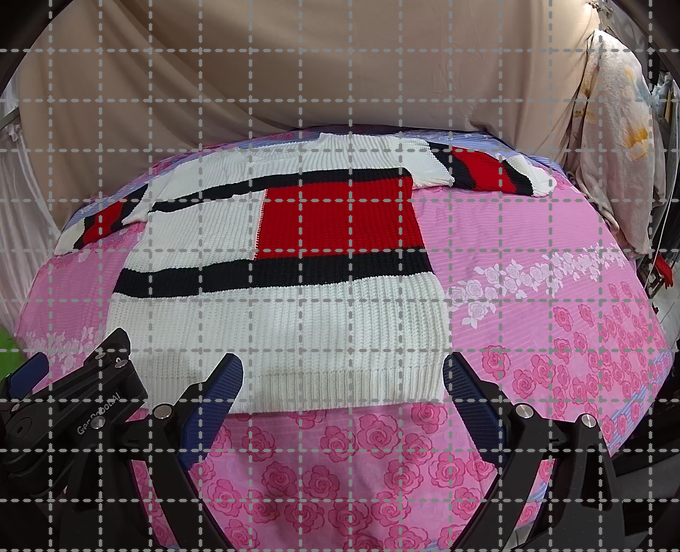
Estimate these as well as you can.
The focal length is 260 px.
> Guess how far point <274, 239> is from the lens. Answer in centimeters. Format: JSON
{"estimate_cm": 34.3}
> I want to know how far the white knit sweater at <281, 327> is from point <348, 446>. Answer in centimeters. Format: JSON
{"estimate_cm": 13.9}
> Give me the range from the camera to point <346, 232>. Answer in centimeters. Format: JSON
{"estimate_cm": 35.2}
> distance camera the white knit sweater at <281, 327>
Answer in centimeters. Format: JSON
{"estimate_cm": 26.7}
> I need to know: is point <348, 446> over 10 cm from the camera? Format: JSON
{"estimate": true}
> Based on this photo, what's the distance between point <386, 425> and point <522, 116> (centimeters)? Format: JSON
{"estimate_cm": 71.0}
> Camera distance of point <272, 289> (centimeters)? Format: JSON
{"estimate_cm": 29.5}
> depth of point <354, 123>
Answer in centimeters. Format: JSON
{"estimate_cm": 54.5}
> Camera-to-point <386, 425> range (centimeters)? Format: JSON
{"estimate_cm": 20.6}
